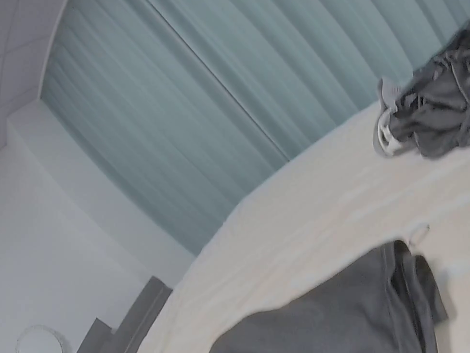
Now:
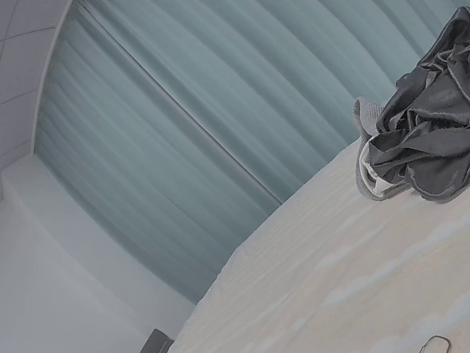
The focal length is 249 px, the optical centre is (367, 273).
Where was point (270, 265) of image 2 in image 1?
[289, 206]
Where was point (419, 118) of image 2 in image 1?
[425, 101]
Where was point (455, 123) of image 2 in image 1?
[450, 107]
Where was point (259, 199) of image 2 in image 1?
[267, 154]
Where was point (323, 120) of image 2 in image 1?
[337, 84]
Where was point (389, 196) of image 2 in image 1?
[398, 155]
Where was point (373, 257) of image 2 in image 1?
[384, 192]
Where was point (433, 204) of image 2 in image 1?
[428, 161]
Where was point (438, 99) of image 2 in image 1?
[441, 89]
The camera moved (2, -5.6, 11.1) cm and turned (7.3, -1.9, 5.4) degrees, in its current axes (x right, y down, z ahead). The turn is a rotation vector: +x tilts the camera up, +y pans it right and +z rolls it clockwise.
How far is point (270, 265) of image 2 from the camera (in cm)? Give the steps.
Same point in image 1: (289, 206)
Lens distortion: small
Without the rotation = (289, 206) rotated by (-7.3, 1.9, -5.4) degrees = (295, 246)
Disparity in x = 295 - 270 = 25 px
Pixels from centre = 295 - 367 = -72 px
Depth = (focal length · move right - pixels from centre · move ahead) / disparity = (249 · 2 - (-72) · 11.1) / 25 = (498 - (-799.2)) / 25 = 1297.2 / 25 = 51.9 cm
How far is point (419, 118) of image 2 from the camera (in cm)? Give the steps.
Same point in image 1: (425, 101)
Lens distortion: too large to triangulate
Depth ≈ 20.7 cm
